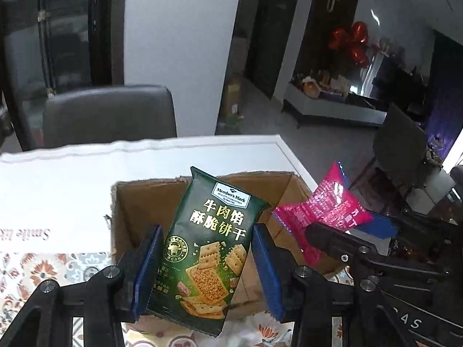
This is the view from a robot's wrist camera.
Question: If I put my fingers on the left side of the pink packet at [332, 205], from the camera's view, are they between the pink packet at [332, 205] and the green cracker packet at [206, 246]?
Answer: yes

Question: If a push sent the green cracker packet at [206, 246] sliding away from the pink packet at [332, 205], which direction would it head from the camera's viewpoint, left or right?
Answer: left

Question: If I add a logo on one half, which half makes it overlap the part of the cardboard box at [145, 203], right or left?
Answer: left

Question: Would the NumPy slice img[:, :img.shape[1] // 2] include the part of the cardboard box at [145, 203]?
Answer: yes

